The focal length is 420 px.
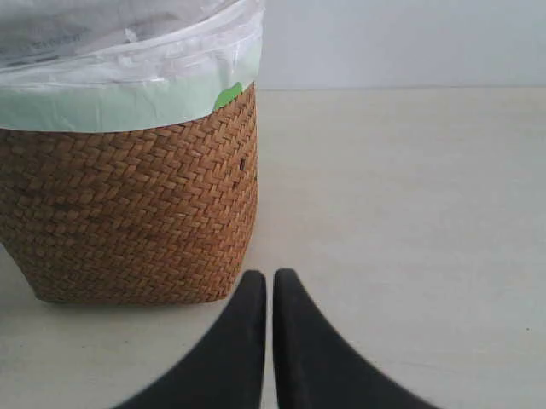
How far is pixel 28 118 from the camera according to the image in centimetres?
21.0

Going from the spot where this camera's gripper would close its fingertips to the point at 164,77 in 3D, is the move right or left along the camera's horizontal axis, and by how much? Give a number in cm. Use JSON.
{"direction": "left", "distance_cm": 5.4}

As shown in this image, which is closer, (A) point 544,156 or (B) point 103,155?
(B) point 103,155

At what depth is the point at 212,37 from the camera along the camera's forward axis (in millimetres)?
234

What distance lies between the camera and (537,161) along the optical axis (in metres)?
0.456

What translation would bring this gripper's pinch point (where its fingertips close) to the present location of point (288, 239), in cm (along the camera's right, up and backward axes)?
(1.6, -1.6, -26.2)

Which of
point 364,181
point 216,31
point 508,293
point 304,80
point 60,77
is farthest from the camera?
point 304,80

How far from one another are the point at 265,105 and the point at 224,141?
14.48 inches

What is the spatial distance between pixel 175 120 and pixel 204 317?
0.164 metres

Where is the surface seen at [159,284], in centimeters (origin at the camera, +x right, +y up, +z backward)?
(-8.1, -7.0, -30.6)

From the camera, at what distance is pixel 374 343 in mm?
292

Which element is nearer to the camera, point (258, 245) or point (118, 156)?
point (118, 156)

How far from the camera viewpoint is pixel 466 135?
0.510 m

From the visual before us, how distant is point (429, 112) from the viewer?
0.564m

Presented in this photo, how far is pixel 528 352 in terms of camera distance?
0.284 metres

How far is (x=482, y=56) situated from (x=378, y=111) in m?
0.175

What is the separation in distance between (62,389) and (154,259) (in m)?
0.100

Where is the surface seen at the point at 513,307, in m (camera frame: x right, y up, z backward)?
(0.178, -0.088, -0.313)

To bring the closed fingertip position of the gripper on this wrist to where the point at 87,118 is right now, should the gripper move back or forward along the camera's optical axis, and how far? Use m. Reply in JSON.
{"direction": "forward", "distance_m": 0.093}

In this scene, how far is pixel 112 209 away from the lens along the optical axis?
0.261 m

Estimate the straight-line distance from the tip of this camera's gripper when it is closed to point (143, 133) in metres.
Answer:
0.147

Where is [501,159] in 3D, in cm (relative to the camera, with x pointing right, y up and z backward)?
(25.1, 3.1, -46.4)

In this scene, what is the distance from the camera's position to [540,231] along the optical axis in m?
0.373

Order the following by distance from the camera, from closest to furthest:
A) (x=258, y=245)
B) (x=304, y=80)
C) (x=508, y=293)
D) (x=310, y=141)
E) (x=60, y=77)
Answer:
(x=60, y=77) → (x=508, y=293) → (x=258, y=245) → (x=310, y=141) → (x=304, y=80)

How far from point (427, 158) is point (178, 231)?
0.313 m

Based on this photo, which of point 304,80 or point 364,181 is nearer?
point 364,181

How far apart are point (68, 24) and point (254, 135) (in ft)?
0.489
